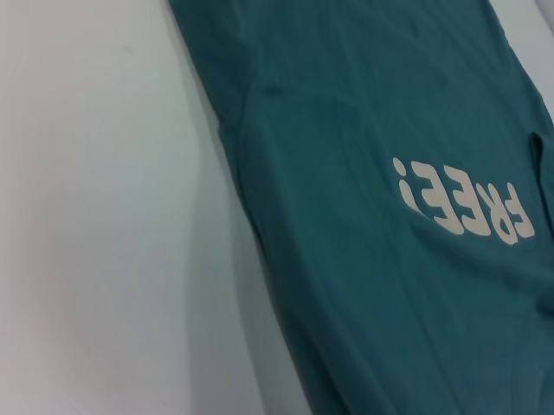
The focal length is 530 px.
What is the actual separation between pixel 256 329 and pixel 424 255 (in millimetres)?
127

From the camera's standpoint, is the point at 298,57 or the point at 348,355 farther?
the point at 298,57

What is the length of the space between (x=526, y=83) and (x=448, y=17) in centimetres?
13.5

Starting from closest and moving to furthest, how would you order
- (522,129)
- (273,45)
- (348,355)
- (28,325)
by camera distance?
(28,325) < (348,355) < (273,45) < (522,129)

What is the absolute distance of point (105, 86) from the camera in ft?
0.70

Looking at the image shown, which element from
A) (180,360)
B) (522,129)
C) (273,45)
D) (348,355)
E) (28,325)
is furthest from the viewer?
(522,129)

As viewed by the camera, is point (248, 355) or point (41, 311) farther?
point (248, 355)

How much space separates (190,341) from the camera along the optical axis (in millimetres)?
186

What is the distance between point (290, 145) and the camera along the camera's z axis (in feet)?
0.85

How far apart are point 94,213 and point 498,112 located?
1.402 feet

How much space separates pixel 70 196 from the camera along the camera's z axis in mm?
183

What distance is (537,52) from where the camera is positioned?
741 mm

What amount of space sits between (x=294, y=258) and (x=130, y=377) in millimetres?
80

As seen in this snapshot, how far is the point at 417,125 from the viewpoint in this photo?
376 mm

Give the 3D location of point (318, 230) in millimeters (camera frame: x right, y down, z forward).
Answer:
(21, 9, 239)

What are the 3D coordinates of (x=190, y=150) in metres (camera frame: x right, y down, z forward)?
(-0.035, -0.026, 0.229)

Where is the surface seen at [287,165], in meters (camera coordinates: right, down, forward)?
(0.008, -0.022, 0.249)

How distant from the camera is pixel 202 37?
0.26 metres

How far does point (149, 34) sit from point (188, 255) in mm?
111

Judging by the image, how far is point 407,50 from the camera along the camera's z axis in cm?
42.4

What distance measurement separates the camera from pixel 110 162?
200mm

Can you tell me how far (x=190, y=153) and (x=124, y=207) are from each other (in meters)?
0.04
